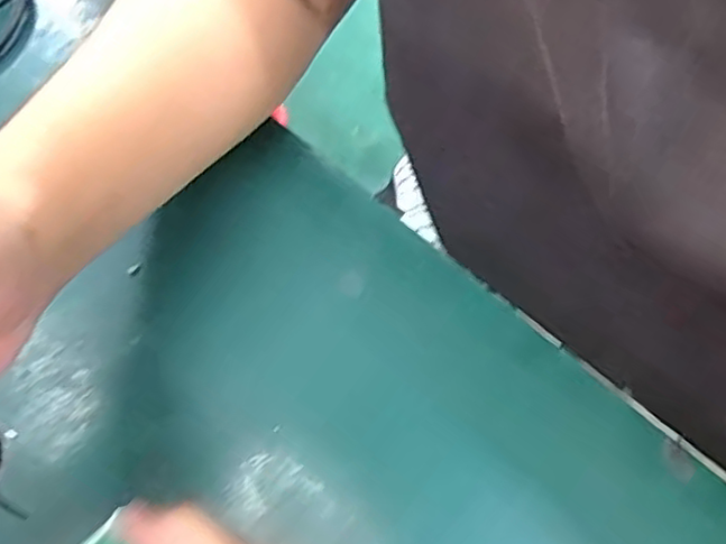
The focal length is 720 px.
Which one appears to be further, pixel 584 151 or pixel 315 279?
pixel 315 279

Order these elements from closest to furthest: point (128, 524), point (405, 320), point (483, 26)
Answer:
point (128, 524) → point (483, 26) → point (405, 320)

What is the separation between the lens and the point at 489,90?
12.34 inches

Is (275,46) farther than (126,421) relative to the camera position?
Yes

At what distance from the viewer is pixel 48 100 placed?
275mm

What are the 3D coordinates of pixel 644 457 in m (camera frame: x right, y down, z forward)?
(0.115, 0.075, 0.293)

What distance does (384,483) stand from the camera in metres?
0.293

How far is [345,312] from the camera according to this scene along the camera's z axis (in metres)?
0.325

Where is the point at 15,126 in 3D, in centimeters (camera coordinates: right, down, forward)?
(-12.3, -5.2, 25.9)

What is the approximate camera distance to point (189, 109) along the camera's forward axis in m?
0.311

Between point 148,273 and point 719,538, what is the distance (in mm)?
266

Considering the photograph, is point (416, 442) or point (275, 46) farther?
point (275, 46)

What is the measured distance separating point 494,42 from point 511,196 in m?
0.086

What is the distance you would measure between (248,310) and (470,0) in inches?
6.49

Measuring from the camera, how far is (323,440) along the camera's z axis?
0.982ft

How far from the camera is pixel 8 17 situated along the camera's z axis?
42.1 cm

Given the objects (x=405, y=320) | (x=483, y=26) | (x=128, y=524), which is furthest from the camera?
(x=405, y=320)

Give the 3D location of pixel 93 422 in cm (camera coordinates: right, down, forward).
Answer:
(-11.1, 6.2, 30.8)

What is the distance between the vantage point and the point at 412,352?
0.320 m

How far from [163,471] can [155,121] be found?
142 mm

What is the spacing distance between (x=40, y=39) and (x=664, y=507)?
0.401 m

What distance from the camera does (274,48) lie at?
35.5cm

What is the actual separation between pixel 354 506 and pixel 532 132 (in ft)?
0.567
